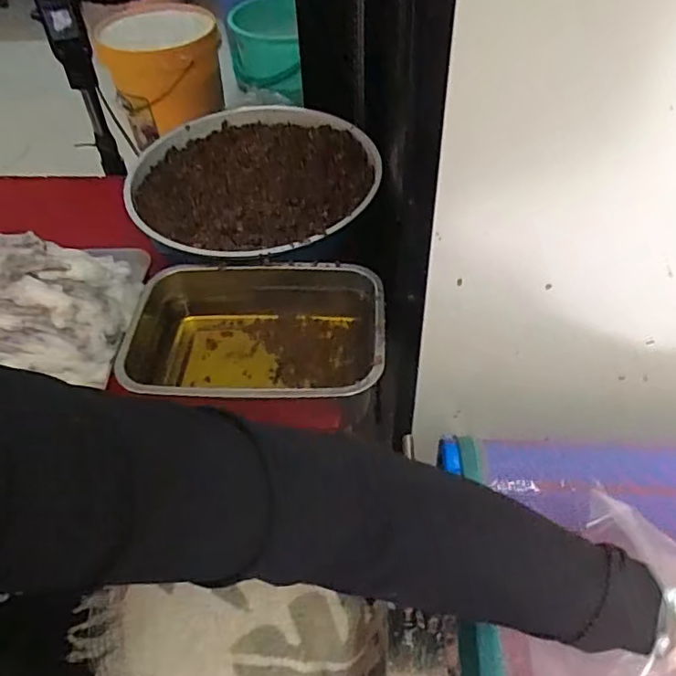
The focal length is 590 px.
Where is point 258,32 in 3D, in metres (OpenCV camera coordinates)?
(-0.176, -0.673, 1.292)

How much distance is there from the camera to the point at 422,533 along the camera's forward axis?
0.31 m

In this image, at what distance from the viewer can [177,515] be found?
0.909 feet

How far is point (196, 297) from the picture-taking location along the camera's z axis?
55.4cm

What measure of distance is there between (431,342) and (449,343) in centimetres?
1.6

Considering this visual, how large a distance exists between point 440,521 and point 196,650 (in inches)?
8.33

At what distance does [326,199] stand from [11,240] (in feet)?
0.99

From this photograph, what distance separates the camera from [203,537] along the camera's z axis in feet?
0.93

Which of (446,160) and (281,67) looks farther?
(281,67)

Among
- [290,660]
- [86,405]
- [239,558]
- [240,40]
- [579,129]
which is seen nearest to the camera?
[86,405]

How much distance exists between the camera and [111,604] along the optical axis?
427 mm

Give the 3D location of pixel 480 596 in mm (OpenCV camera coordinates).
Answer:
(78, 141, 320)

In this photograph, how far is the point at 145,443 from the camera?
0.855 ft

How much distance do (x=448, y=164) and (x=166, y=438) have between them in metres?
0.25

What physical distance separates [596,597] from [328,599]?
19.1cm

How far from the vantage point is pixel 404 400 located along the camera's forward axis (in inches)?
24.96

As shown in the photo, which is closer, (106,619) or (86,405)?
(86,405)

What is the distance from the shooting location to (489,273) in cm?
45.1

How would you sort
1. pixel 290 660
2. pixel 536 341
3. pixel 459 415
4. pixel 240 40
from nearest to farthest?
pixel 290 660 < pixel 536 341 < pixel 459 415 < pixel 240 40

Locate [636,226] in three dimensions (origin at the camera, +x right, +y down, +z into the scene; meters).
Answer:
(0.212, -0.079, 0.416)

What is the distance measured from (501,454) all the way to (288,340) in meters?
0.21

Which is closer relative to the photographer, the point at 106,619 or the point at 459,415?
the point at 106,619

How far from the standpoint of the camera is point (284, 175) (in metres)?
0.65
